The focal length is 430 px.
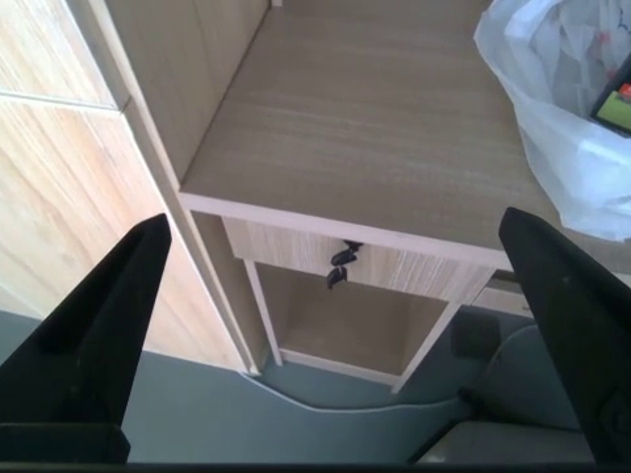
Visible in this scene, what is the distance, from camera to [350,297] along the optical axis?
3.162 ft

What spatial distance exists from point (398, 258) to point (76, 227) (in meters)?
0.364

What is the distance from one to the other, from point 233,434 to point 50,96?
80.6 centimetres

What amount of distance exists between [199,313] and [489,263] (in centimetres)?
43.0

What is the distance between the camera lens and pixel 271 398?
95.8cm

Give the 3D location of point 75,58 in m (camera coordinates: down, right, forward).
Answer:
(-0.118, -0.158, 0.278)

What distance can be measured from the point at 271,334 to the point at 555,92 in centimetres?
57.7

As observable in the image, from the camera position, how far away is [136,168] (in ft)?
1.208

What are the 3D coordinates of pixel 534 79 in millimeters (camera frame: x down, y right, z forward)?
(-156, 218, 444)

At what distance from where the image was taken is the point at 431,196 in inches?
15.78

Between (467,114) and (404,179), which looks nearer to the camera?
(404,179)

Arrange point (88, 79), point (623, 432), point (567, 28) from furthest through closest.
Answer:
point (567, 28) → point (88, 79) → point (623, 432)

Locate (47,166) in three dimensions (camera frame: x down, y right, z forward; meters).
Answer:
(-0.066, -0.250, 0.391)

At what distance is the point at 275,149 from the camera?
1.420 feet

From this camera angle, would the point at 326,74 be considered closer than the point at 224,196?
No

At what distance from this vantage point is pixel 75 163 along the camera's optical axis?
0.379 m

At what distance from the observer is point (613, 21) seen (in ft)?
1.621

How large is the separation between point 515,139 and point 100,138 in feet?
1.267

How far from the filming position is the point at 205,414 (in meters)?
0.937

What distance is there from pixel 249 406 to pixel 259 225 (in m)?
0.642

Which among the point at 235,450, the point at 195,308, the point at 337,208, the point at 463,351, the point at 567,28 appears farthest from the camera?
the point at 463,351

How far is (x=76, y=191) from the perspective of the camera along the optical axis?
0.418 metres
